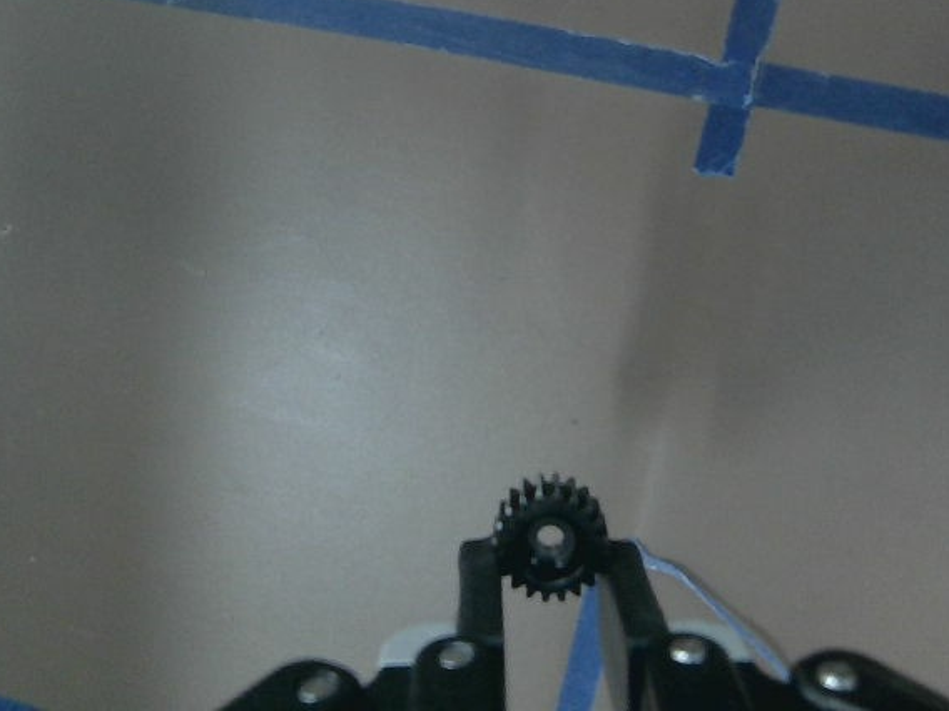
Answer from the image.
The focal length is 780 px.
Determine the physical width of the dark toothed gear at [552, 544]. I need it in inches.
0.9 inches
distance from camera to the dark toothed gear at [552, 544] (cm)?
16.8 centimetres
